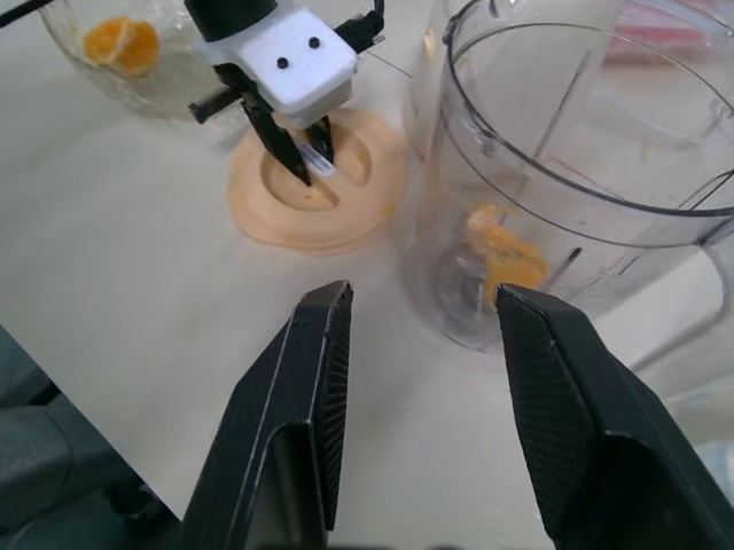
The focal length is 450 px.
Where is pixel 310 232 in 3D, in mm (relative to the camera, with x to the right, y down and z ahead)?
(-36, -30, 318)

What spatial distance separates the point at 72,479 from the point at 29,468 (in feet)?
0.162

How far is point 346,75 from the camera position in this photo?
7.92 inches

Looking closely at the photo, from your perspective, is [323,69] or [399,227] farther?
[399,227]

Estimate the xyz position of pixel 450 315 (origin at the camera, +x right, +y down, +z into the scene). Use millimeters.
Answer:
(60, 28, 307)

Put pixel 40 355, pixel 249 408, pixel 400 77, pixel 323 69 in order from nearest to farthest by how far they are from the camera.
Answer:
pixel 249 408 → pixel 323 69 → pixel 40 355 → pixel 400 77

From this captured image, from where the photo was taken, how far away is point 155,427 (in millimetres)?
260

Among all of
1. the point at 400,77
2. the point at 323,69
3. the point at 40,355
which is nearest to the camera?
the point at 323,69

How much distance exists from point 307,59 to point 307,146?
109 mm

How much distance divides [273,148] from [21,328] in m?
0.197

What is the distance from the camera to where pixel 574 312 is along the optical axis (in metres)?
0.076

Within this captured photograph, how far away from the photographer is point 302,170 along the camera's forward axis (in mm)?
311

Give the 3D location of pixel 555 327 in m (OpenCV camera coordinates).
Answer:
(0.031, 0.008, 0.072)

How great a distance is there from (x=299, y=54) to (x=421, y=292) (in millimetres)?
174

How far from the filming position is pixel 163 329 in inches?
11.29

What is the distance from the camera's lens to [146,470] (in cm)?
24.9

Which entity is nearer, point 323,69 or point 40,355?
point 323,69

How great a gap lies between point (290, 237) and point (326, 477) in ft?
0.856

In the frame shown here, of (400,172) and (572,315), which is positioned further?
(400,172)

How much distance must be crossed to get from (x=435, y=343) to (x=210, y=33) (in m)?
0.216

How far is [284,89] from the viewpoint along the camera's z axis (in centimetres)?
19.9

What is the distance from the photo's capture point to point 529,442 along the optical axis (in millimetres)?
79

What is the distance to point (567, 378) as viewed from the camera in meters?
0.064
